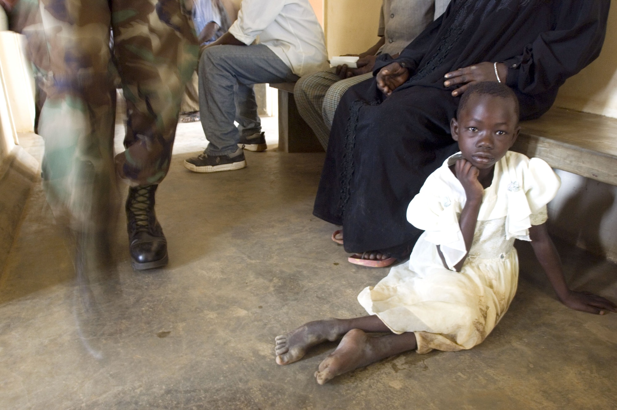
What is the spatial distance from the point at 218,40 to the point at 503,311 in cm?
240

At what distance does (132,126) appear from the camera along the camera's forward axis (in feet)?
4.28

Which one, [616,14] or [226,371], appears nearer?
[226,371]

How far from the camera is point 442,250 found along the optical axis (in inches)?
52.4

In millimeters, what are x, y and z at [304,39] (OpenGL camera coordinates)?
(-22, 1022, -2822)

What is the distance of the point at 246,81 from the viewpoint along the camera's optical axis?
2863mm

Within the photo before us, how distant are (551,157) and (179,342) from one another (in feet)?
4.07

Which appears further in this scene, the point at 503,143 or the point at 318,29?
the point at 318,29

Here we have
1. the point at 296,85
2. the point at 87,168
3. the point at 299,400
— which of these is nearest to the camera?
the point at 87,168

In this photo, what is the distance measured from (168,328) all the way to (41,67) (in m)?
0.73

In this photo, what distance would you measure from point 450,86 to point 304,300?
0.89 m

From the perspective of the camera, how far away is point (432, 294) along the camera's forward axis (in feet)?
4.20

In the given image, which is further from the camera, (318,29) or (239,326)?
(318,29)

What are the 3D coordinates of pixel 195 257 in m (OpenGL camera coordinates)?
(-0.42, -0.19, -1.71)

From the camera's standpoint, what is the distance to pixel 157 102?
4.04 ft

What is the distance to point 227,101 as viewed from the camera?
2.81m

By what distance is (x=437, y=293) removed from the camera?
4.16ft

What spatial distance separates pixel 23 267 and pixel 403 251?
1.34 metres

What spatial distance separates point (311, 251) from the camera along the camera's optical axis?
1768 mm

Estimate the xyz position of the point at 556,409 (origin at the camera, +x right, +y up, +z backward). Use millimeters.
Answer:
(549, -453, -1014)

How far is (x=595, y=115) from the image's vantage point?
1.89 meters

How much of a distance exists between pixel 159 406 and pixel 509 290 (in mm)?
994

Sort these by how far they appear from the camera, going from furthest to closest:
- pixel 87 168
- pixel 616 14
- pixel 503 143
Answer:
pixel 616 14 > pixel 503 143 > pixel 87 168
